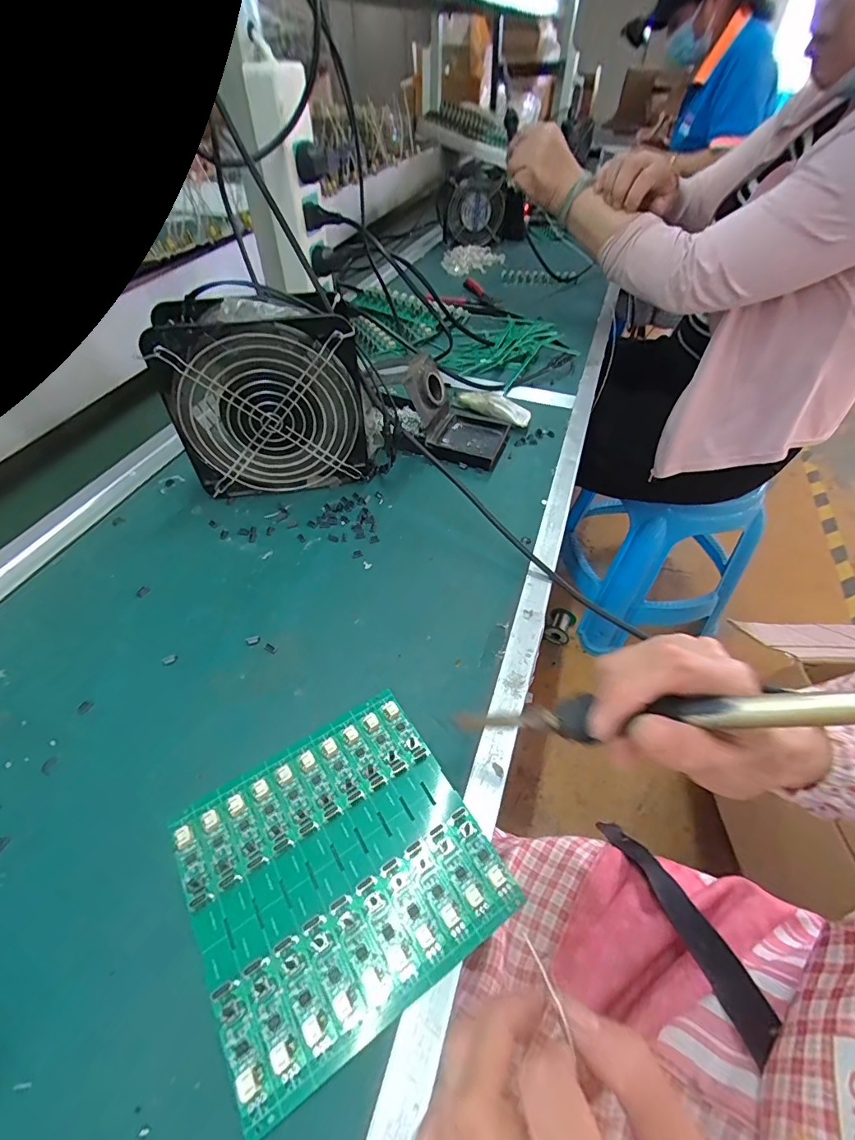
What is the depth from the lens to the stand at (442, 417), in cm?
46.5
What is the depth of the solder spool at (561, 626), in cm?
119.1
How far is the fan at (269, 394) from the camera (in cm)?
39.4
